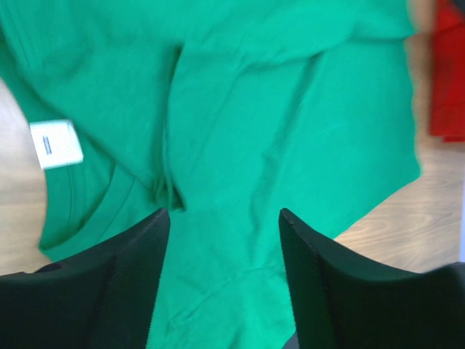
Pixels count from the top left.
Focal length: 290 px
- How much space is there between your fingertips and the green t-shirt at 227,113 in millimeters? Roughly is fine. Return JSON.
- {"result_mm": 183}
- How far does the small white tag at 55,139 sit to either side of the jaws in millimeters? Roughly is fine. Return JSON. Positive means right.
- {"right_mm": -131}
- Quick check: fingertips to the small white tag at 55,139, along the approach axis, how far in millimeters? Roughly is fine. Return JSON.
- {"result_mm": 80}
